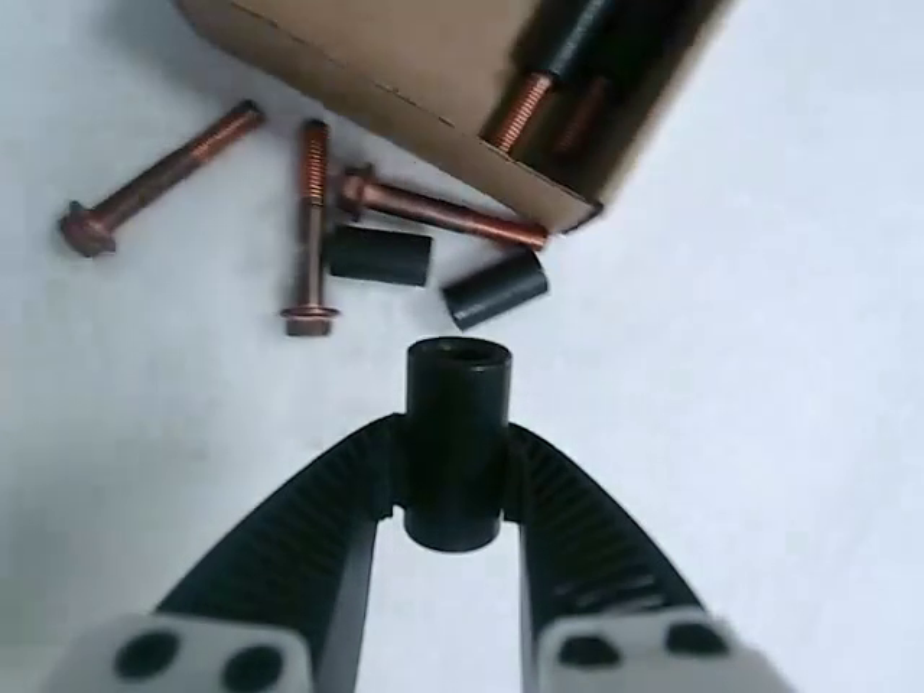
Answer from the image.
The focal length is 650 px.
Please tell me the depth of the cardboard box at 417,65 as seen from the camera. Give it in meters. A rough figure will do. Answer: Close to 0.23 m.
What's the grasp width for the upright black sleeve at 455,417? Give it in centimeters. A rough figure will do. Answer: Close to 2 cm.
